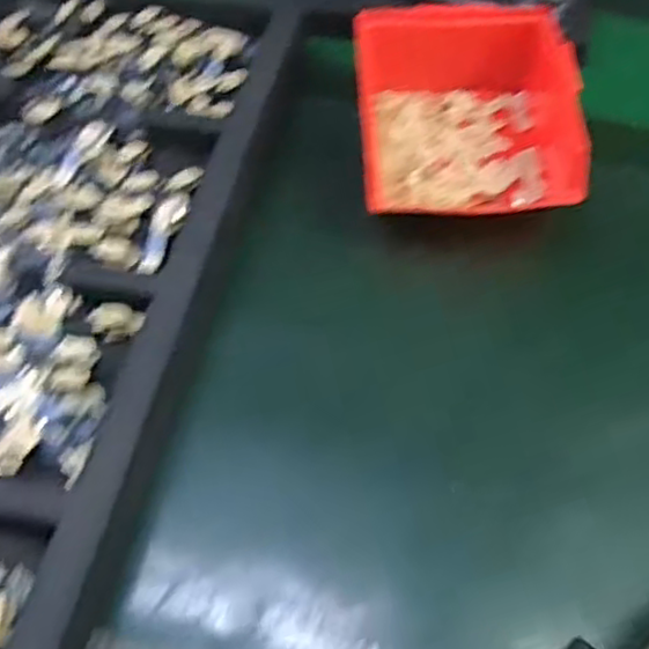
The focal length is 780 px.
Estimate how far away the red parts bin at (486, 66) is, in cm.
47.0
